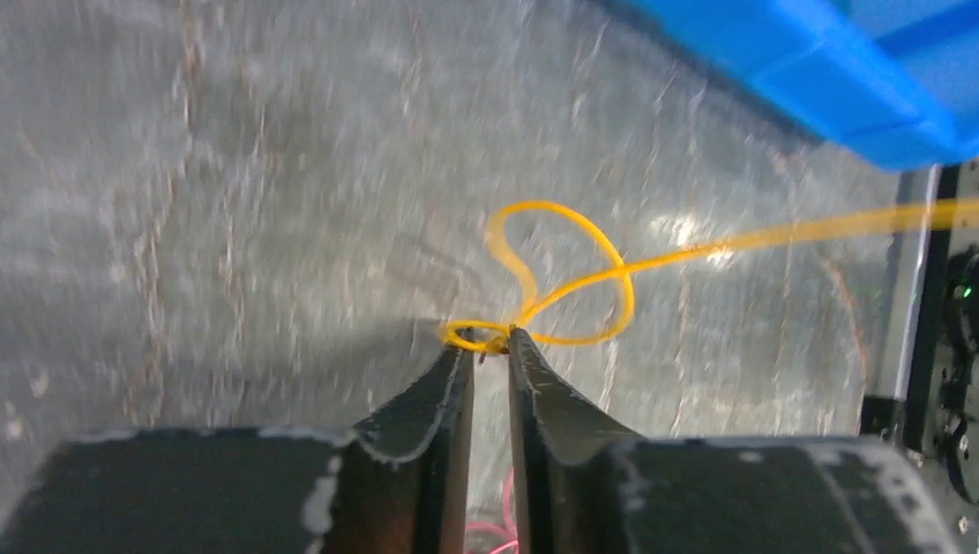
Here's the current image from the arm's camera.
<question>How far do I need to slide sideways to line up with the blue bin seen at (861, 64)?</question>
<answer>Right 13.9 cm</answer>
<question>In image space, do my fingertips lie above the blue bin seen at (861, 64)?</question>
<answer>No</answer>
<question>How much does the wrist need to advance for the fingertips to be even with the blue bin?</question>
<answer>9.8 cm</answer>
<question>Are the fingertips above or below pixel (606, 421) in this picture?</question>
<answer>Above</answer>
